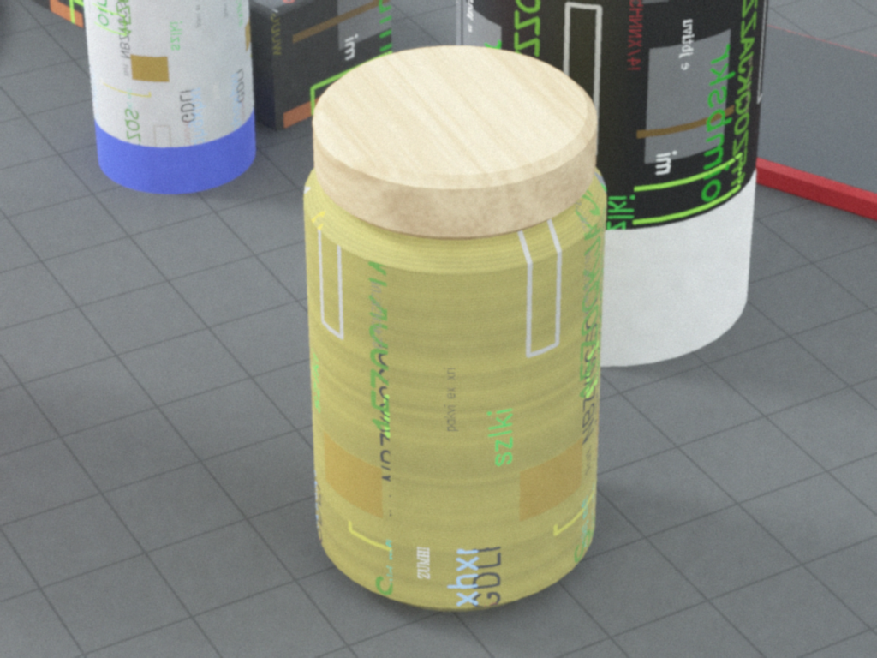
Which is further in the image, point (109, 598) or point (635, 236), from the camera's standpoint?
point (635, 236)

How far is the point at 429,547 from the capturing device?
0.548 m

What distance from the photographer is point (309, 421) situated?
624 mm

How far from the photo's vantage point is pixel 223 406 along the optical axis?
630 millimetres

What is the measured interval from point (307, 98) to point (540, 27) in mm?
161

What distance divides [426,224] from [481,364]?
0.111 feet

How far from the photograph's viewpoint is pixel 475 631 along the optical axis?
1.836ft

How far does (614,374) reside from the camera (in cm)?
64.0

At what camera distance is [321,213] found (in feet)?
1.720

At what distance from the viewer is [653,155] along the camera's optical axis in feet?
2.001

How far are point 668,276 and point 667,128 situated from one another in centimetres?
4.2

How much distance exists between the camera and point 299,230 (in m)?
0.697

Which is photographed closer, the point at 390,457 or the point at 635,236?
the point at 390,457

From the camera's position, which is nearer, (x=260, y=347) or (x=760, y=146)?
(x=260, y=347)

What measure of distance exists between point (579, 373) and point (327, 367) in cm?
5.3

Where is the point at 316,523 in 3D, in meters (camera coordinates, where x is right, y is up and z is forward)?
(-0.028, -0.045, 0.591)

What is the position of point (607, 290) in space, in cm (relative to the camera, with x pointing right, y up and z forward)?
(4.1, 0.9, 63.0)

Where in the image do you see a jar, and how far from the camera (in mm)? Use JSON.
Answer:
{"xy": [455, 325], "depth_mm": 515}
